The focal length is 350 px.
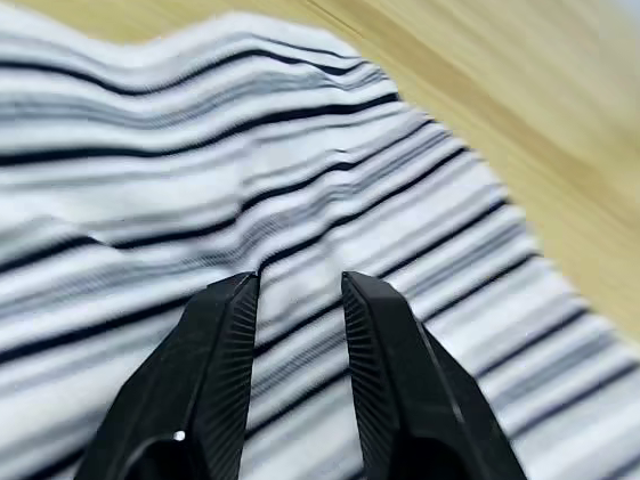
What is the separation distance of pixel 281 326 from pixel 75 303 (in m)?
0.053

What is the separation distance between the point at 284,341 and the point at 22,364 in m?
0.063

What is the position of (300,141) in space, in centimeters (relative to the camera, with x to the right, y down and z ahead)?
(-0.7, -3.6, 13.0)

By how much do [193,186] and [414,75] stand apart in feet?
0.464

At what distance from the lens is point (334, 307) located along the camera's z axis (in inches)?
4.32

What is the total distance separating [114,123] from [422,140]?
4.84 inches

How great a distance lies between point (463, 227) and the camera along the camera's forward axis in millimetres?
147

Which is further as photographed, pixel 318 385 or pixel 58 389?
pixel 318 385

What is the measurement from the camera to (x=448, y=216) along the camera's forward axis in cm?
14.7

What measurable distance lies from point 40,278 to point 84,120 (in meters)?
0.046

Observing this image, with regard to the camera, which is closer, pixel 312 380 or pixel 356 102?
pixel 312 380

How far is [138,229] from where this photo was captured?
0.306ft

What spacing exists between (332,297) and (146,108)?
0.278 ft

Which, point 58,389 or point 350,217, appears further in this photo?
point 350,217

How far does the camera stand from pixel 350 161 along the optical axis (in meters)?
0.138

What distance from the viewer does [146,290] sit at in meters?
0.089

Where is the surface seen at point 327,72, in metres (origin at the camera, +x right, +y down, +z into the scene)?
(0.003, -0.070, 0.151)

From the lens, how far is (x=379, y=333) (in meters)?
0.064

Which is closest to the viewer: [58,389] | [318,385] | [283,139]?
[58,389]

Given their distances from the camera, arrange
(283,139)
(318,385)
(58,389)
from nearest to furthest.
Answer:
(58,389) < (318,385) < (283,139)

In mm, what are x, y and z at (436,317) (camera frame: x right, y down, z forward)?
(42, 28, 126)

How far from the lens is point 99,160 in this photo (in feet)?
0.315

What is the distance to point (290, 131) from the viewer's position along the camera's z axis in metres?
0.130
